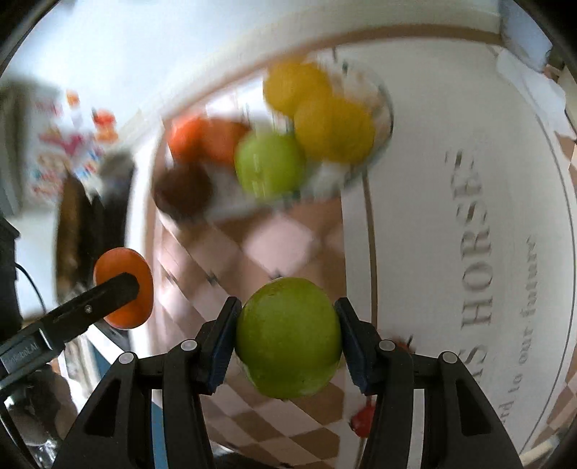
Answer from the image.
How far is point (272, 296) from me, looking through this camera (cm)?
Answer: roughly 9 centimeters
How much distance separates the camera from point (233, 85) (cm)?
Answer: roughly 25 centimeters
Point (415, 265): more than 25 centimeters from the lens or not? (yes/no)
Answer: no
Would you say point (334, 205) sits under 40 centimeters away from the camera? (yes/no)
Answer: yes
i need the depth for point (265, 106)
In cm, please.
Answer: roughly 21 centimeters
